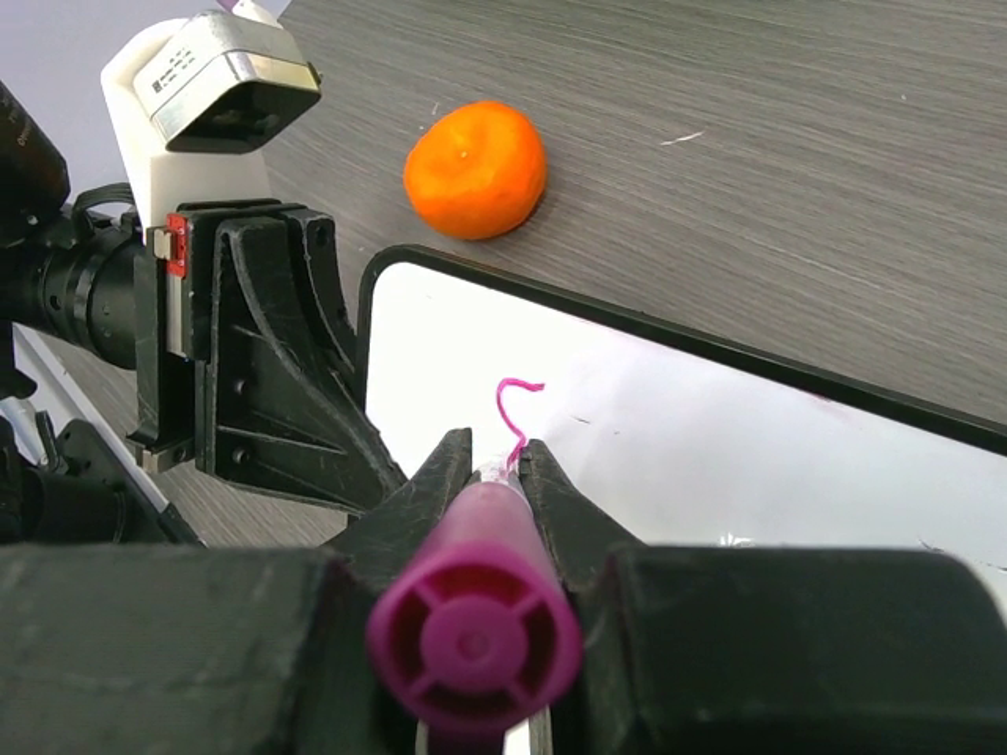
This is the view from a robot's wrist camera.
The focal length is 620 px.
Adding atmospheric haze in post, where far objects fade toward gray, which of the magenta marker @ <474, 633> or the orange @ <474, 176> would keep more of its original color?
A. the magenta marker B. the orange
A

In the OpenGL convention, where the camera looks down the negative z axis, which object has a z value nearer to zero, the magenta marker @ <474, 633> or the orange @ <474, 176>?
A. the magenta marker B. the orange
A

